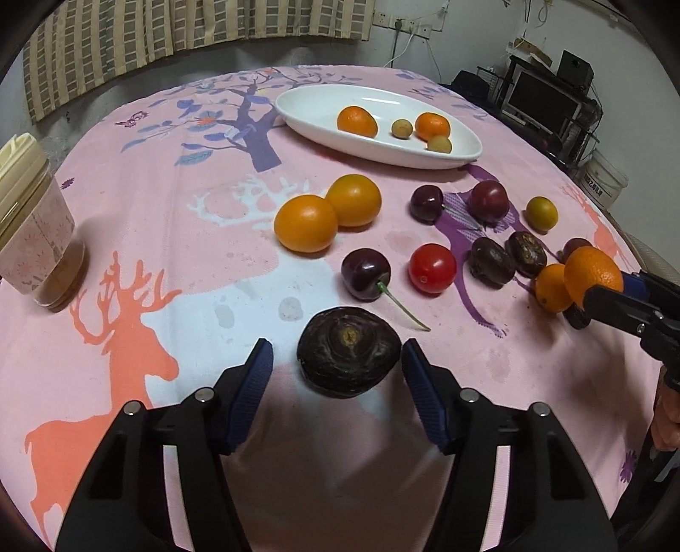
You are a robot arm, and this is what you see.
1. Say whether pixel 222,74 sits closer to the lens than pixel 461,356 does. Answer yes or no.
no
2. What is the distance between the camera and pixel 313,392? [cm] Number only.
11.2
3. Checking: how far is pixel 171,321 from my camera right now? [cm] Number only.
11.8
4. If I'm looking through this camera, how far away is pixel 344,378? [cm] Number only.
10.1
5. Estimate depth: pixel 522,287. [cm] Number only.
16.6
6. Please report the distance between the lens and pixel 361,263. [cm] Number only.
12.9
